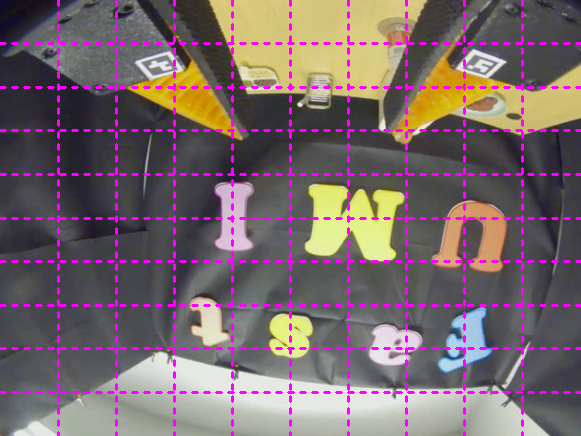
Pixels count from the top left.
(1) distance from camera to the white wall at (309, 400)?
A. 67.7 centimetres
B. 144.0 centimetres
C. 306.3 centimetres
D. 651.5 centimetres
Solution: B
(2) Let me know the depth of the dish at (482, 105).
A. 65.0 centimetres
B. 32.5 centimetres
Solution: A
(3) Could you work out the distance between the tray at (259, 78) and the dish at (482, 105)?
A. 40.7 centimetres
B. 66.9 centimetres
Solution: B
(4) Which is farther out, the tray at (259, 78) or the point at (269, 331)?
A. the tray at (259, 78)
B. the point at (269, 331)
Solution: B
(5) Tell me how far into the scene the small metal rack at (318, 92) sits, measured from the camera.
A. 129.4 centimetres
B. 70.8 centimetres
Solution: B
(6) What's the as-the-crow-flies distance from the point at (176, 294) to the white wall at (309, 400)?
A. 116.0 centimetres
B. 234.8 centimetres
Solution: A
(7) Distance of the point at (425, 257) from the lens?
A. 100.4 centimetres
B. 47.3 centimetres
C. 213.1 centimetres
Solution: A
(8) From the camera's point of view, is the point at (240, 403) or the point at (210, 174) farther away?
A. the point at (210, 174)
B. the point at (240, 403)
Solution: B
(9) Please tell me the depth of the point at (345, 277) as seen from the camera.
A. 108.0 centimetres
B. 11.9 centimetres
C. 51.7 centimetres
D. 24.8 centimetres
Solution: A
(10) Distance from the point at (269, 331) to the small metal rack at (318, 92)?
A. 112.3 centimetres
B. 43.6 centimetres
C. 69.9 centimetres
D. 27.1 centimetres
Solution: A
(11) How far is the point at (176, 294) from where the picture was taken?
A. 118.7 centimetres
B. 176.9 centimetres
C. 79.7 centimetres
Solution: A
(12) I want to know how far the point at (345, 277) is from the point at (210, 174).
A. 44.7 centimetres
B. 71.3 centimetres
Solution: B
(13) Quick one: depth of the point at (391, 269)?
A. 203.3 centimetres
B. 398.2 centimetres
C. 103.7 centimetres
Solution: C
